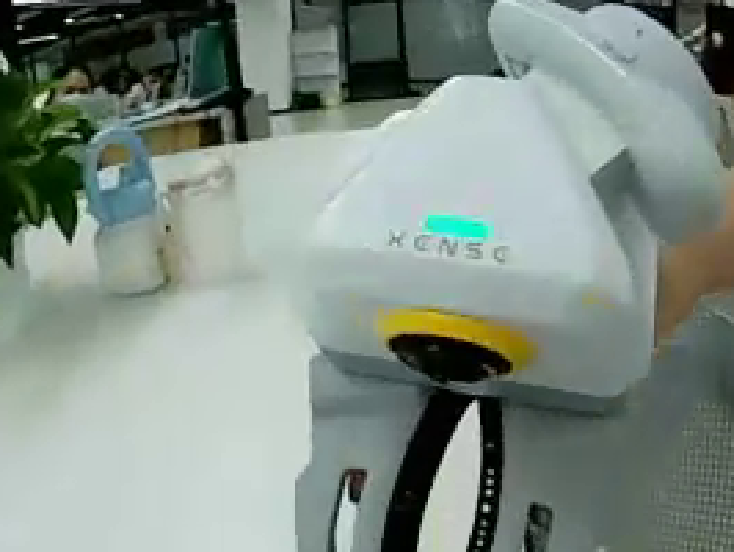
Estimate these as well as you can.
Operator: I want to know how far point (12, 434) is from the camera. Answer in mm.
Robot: 449
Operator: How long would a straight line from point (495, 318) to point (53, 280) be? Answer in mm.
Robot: 871
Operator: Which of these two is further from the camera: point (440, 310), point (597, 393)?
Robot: point (597, 393)
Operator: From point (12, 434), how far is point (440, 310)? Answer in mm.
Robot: 513
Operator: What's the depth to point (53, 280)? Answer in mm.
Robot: 800
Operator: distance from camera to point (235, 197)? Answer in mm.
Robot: 669
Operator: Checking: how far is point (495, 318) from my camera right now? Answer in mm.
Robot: 85
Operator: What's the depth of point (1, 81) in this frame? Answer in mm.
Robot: 535
